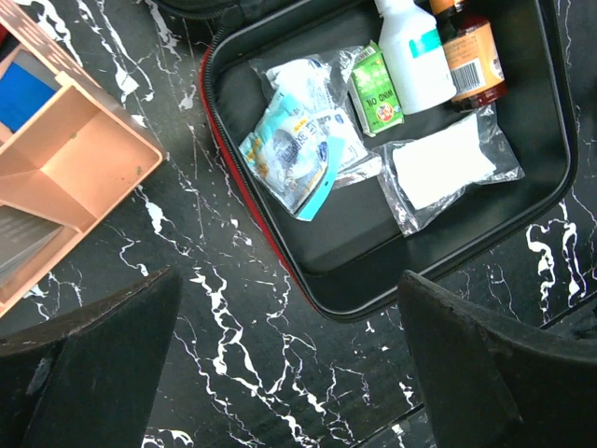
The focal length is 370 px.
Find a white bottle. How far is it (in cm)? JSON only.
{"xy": [411, 47], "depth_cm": 28.1}
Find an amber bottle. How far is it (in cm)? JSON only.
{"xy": [465, 30], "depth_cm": 28.9}
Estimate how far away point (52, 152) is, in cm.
27.9
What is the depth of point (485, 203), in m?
0.339
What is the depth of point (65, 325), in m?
0.084
